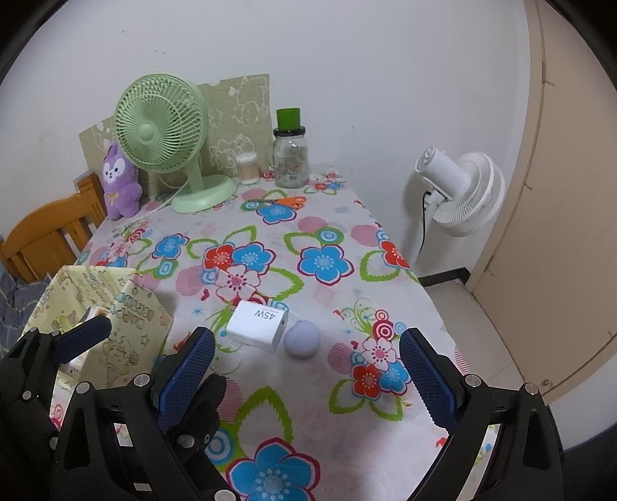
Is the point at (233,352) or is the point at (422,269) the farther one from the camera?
The point at (422,269)

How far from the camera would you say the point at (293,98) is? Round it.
Around 0.51 m

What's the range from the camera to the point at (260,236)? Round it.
Around 0.40 m

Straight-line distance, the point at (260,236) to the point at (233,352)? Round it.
Around 0.21 m

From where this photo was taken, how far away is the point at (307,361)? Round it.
Around 0.24 m

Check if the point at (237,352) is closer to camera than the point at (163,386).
Nope

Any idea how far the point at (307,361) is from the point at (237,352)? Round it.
Around 0.08 m

